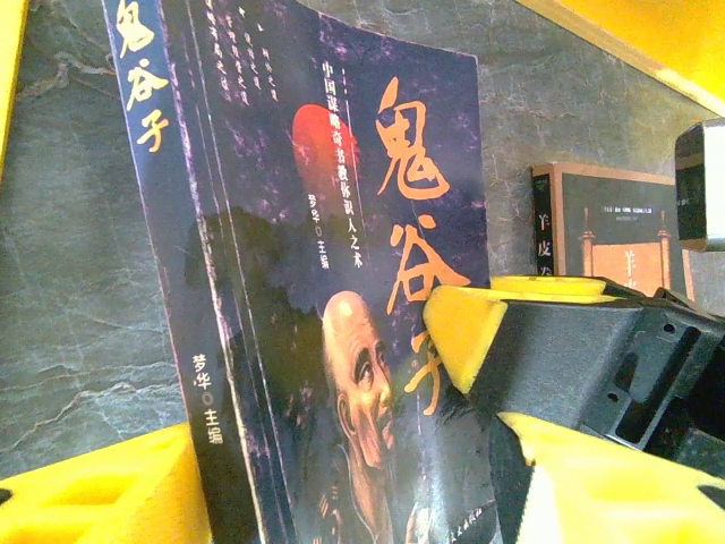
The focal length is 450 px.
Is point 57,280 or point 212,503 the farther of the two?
point 57,280

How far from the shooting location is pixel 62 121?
0.119m

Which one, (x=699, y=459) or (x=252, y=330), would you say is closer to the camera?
(x=252, y=330)

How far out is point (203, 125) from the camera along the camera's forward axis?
82 millimetres

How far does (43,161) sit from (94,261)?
2.9 cm

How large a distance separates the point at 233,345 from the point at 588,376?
0.102m

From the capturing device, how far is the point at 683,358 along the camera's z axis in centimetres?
12.6

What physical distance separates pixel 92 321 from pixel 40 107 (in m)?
0.058

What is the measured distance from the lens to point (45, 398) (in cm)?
11.6

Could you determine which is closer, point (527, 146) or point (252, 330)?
point (252, 330)

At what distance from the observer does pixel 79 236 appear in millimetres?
121

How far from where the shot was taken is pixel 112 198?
126 mm

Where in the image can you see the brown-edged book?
[617,232]

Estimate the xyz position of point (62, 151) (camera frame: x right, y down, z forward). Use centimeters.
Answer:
(-7.9, -3.3, 11.9)

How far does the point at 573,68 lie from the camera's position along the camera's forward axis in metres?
0.262

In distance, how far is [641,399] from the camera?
0.133m

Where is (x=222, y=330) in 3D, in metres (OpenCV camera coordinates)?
(-0.024, 0.010, 0.079)

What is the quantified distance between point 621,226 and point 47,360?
0.929ft
